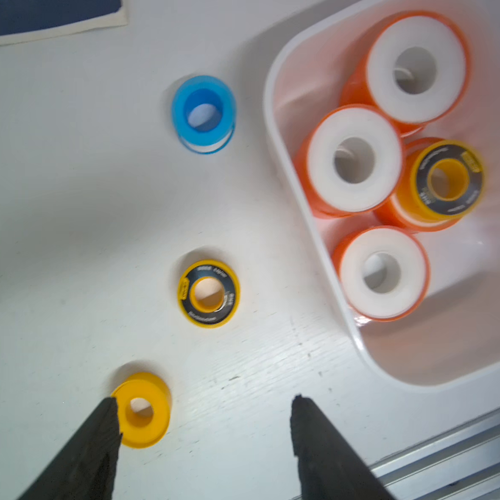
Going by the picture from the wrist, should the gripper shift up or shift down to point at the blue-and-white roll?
Up
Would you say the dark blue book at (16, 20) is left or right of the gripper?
Left
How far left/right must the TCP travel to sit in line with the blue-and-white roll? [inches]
Left: 0.4 in
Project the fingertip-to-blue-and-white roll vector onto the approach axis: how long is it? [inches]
8.6 in
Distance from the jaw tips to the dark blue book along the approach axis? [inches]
9.9 in
